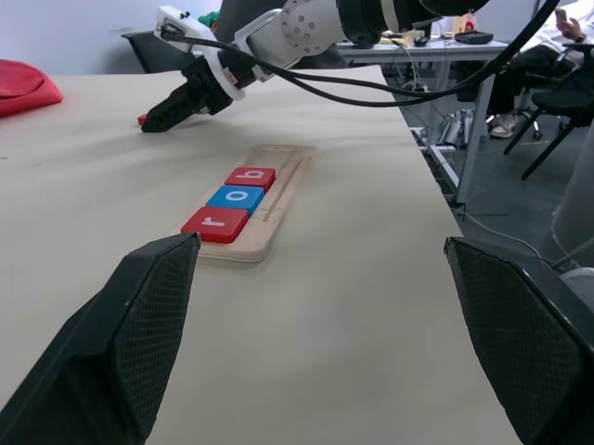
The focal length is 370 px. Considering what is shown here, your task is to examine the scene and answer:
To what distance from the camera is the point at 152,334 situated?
69mm

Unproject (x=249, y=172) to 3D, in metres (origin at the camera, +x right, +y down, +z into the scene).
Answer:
(-0.034, -0.036, 0.258)

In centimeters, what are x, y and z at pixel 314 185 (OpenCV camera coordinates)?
(1.2, -2.7, 26.6)

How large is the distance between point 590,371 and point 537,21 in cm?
28.3

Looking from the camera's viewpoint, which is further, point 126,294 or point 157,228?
point 157,228

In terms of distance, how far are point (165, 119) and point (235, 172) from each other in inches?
6.50

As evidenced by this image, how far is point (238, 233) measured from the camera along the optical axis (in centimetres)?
19.6

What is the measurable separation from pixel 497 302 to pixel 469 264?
0.047 feet

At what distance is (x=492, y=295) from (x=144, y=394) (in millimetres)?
72

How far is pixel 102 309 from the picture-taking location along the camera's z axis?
0.062m

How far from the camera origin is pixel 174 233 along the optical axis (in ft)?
0.666

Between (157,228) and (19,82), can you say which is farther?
(19,82)

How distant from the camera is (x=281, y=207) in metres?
0.221

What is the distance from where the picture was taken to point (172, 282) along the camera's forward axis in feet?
0.260

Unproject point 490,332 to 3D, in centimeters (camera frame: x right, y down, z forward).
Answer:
(4.2, 2.4, 7.8)

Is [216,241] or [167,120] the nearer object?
[216,241]

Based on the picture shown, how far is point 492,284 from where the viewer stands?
0.077m

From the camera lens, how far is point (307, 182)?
27.1 centimetres

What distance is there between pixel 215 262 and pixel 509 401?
0.469ft

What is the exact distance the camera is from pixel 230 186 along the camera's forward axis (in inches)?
9.40

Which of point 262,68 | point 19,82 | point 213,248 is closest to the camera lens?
point 213,248

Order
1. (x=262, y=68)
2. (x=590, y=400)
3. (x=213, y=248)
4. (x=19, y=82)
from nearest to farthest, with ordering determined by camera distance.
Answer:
(x=590, y=400)
(x=213, y=248)
(x=262, y=68)
(x=19, y=82)

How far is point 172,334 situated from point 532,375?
0.071 metres
